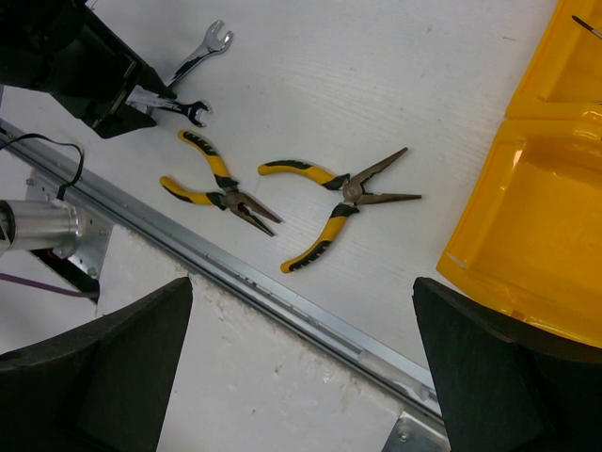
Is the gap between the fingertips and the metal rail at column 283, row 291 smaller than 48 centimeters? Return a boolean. True
